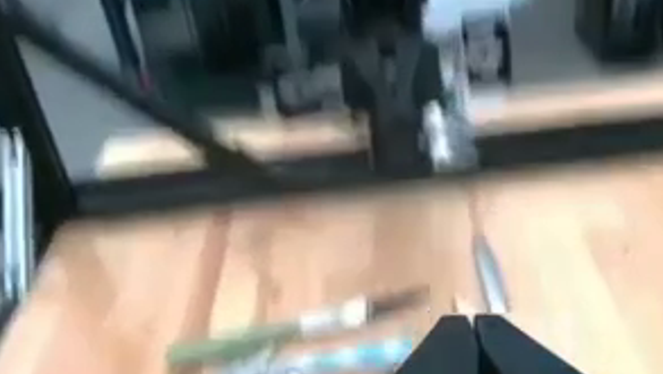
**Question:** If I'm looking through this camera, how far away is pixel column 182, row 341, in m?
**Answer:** 0.606m.

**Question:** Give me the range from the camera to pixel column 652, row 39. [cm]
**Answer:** 288.1cm.

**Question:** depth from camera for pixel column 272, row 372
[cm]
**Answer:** 55.6cm.

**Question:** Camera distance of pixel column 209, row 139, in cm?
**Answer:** 74.6cm.

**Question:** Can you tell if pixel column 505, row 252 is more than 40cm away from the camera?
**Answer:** Yes.

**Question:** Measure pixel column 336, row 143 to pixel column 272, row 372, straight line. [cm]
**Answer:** 32.5cm.

